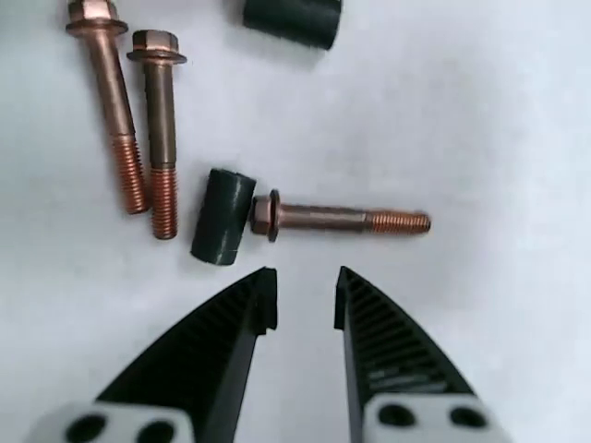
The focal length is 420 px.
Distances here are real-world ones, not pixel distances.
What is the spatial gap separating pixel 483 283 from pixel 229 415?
0.144m

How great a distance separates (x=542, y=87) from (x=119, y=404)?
20.0 centimetres

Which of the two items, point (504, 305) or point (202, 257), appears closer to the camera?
point (202, 257)

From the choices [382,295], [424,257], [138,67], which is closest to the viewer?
[382,295]

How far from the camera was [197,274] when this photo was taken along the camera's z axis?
17.9 centimetres

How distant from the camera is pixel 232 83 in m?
0.170

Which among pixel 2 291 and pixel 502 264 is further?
pixel 502 264

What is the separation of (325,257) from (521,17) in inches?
5.23

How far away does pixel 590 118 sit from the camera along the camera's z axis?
18.8cm

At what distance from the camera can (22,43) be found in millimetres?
161

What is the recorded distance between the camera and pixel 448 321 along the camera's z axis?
19.4 centimetres

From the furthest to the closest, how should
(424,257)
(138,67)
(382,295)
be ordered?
(424,257) → (138,67) → (382,295)

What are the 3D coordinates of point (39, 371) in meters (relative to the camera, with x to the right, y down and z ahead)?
(-0.108, 0.064, 0.176)

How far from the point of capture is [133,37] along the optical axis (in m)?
0.151

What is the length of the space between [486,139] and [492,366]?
0.350ft

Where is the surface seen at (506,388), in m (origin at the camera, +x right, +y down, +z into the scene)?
(0.101, 0.081, 0.201)

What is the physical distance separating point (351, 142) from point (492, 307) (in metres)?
0.102

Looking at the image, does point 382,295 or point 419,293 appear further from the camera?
point 419,293

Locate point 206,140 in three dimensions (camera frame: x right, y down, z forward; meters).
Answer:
(-0.037, -0.033, 0.172)

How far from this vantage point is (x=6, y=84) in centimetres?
16.2

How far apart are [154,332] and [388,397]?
129 mm

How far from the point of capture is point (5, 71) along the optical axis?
161 millimetres

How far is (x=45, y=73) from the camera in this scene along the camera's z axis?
0.534 ft
